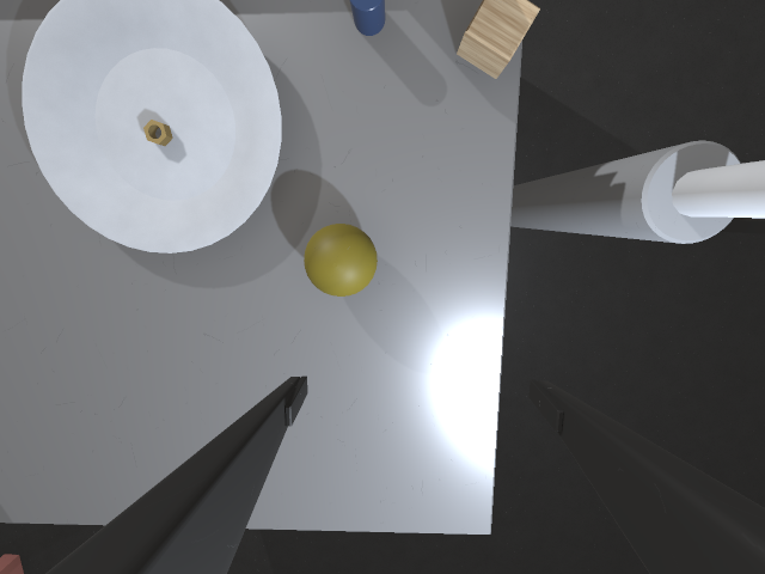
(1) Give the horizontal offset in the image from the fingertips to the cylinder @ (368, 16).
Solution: 0.028 meters to the left
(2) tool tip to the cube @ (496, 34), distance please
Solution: approximately 0.290 meters
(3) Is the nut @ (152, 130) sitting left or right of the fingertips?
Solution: left
